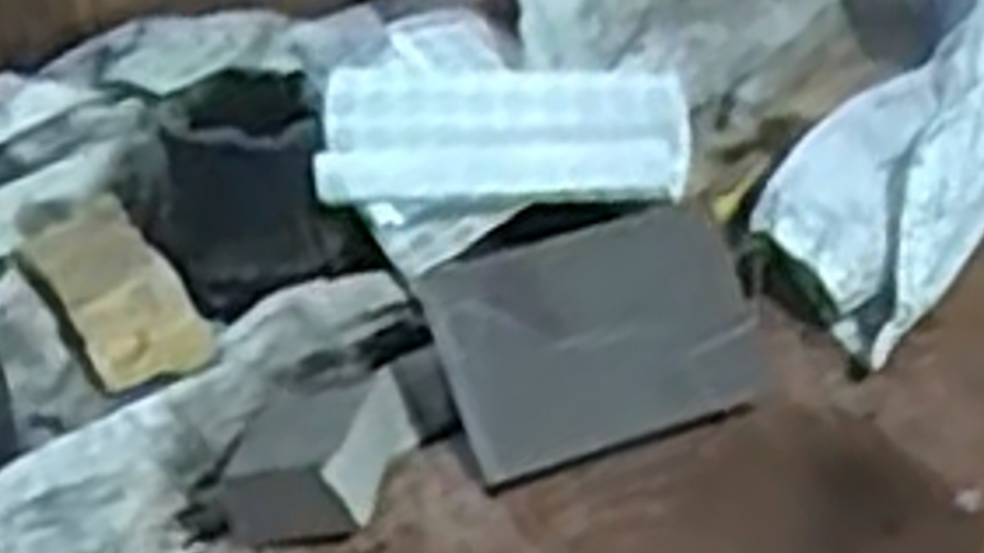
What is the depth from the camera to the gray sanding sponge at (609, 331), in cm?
69.1
